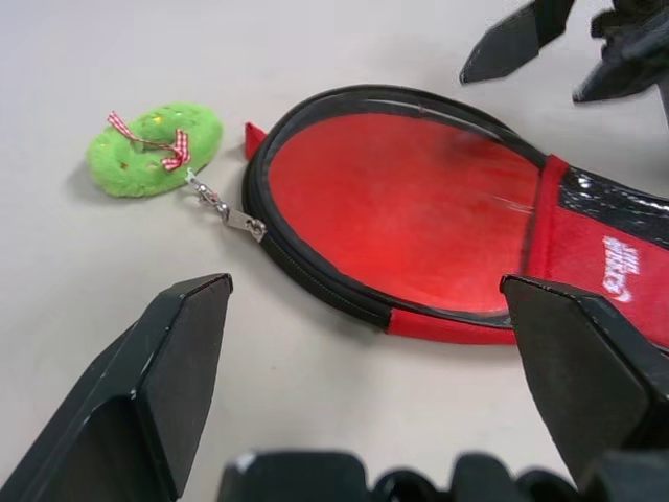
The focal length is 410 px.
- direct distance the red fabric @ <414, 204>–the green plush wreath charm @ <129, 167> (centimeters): 15.2
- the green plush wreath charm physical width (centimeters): 7.1
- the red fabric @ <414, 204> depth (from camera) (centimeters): 22.1
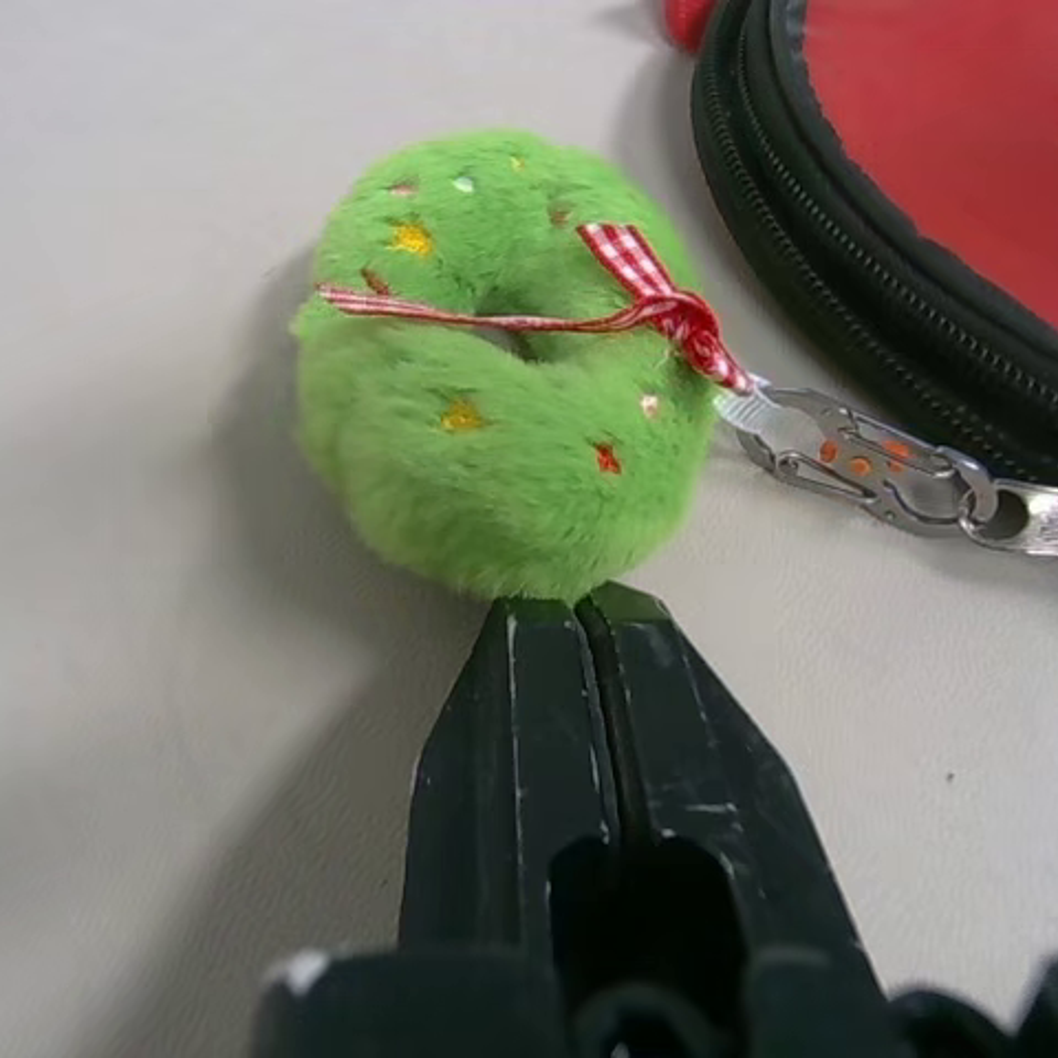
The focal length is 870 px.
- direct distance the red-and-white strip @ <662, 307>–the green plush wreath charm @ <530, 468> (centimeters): 2.7
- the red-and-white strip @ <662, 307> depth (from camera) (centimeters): 9.9
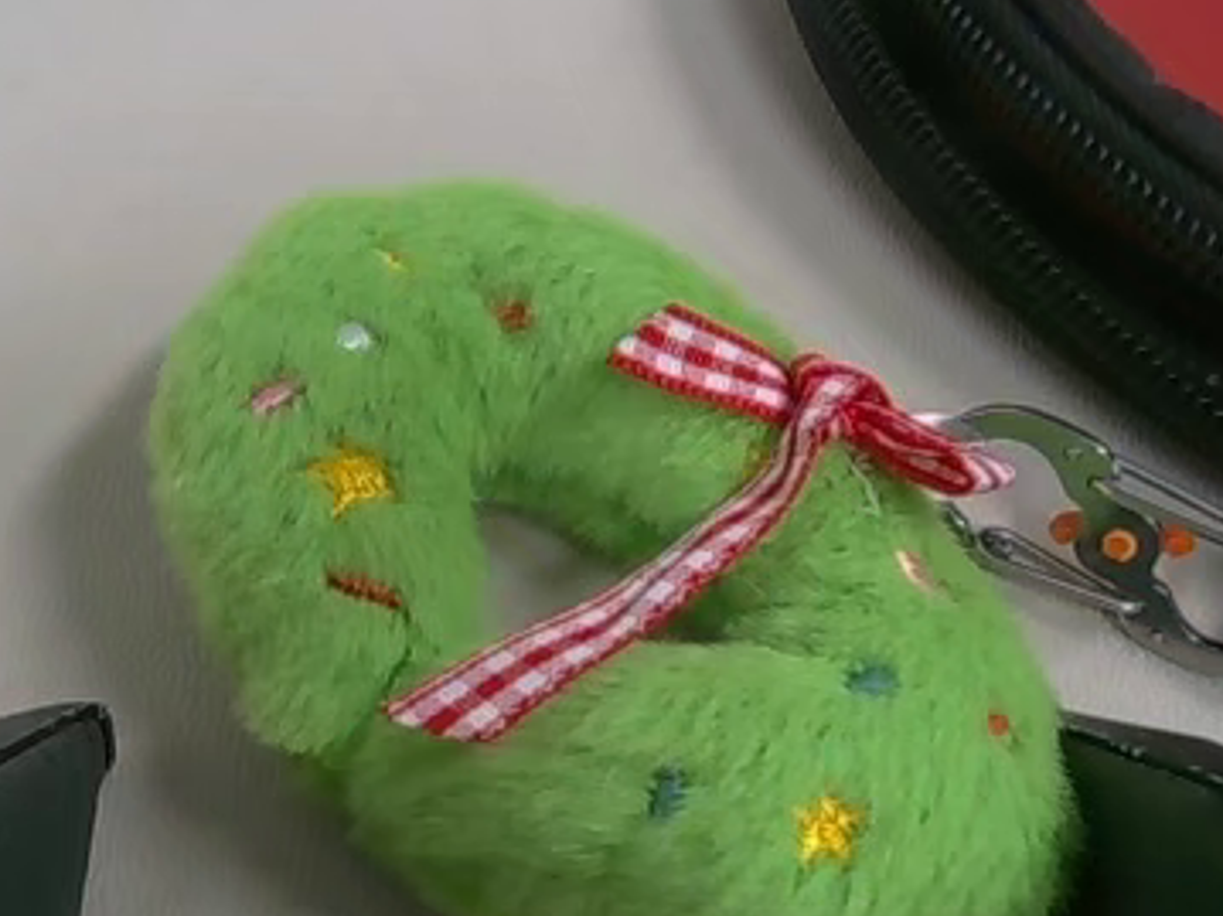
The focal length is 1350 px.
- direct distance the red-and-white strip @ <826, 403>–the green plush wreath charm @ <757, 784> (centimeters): 3.2
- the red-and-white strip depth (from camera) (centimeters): 10.0
